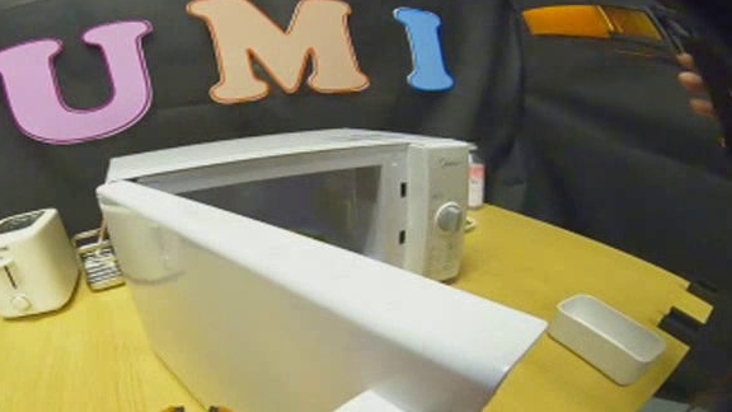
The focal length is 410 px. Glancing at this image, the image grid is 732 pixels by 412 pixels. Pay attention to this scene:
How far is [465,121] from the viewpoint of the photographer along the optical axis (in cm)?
100.5

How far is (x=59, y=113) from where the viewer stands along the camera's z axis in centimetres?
54.2

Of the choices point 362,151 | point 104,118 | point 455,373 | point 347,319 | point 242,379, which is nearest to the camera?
point 455,373

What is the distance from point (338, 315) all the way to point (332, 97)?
74.0 centimetres

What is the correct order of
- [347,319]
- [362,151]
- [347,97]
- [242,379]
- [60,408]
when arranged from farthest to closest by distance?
[347,97] > [362,151] > [60,408] > [242,379] > [347,319]

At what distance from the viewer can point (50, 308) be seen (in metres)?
0.421

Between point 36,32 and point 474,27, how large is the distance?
39.29 inches

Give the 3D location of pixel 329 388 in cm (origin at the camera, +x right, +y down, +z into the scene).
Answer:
(-1.0, 8.4, 15.3)

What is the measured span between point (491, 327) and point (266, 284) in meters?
0.094

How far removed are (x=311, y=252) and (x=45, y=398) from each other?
35.6 centimetres

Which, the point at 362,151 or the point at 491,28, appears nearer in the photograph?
the point at 362,151

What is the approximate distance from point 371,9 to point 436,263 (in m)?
0.629

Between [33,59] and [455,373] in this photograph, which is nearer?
[455,373]

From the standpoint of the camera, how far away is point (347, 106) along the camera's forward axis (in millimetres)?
841

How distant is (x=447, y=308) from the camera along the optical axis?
13.8cm

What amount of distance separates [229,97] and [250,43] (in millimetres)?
128

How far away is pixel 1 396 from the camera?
25.0 cm

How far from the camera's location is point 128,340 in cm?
39.6

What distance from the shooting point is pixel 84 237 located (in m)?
0.605

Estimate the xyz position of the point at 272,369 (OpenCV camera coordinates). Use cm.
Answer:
(-4.2, 9.1, 18.1)

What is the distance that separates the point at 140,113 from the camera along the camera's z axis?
24.57 inches

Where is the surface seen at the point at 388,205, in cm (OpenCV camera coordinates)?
(2.8, -0.1, 49.9)

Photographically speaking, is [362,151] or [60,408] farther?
[362,151]
